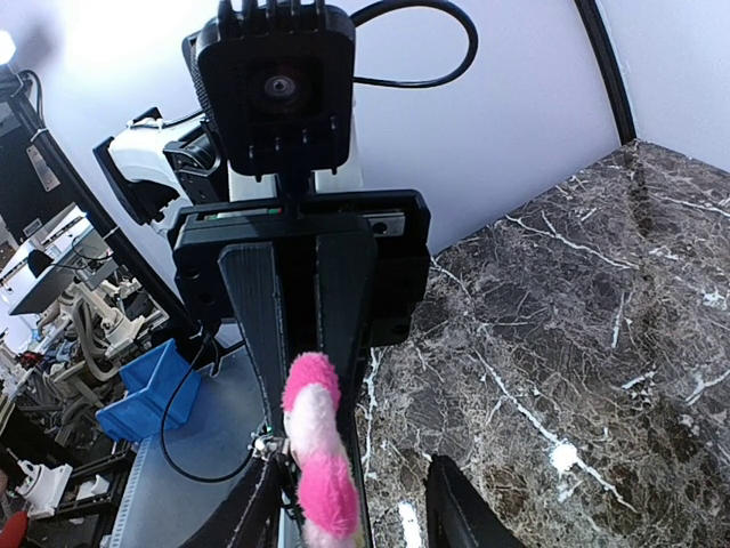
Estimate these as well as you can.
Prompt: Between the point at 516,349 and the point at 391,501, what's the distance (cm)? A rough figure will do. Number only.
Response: 23

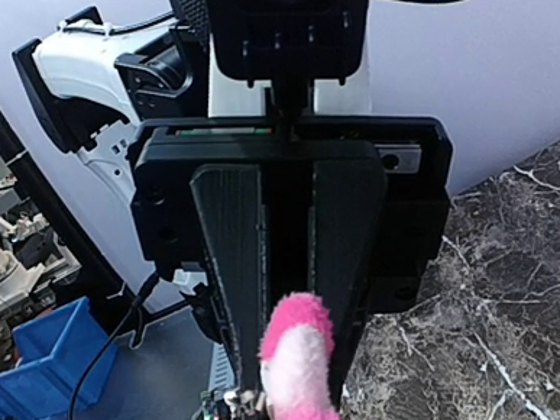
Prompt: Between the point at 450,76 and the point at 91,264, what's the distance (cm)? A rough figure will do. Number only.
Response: 64

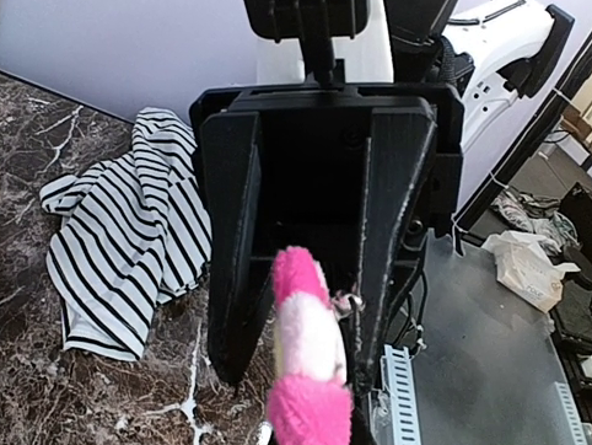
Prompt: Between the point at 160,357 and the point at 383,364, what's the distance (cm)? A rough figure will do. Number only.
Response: 27

